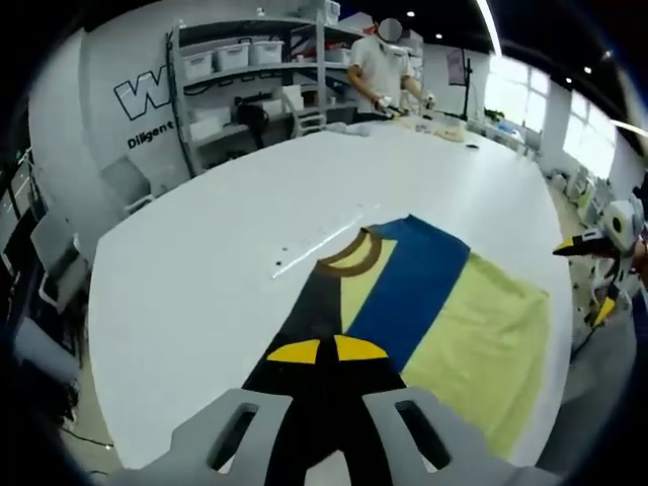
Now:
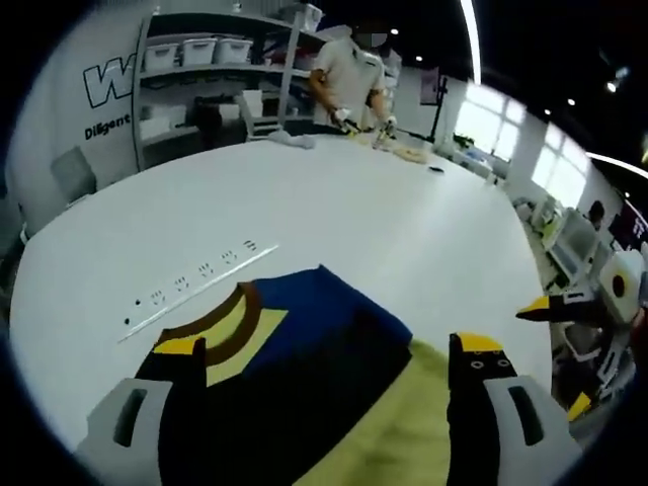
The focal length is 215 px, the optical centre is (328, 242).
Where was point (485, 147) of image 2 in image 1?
[515, 119]
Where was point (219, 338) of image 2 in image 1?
[359, 258]
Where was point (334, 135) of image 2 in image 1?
[381, 121]
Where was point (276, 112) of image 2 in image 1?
[316, 103]
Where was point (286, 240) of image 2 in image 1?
[380, 202]
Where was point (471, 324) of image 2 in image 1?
[507, 252]
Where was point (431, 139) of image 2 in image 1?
[464, 117]
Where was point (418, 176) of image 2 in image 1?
[458, 153]
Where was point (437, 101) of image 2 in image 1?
[465, 82]
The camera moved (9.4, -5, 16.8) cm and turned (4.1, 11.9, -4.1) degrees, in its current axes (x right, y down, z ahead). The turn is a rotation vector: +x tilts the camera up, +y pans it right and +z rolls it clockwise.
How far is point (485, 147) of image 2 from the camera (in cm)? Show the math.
Match in image 1: (515, 119)
Lens distortion: too large to triangulate
Estimated depth: about 378.4 cm
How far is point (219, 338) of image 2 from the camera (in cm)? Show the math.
Match in image 1: (359, 258)
Lens distortion: too large to triangulate
Estimated depth: about 19.5 cm
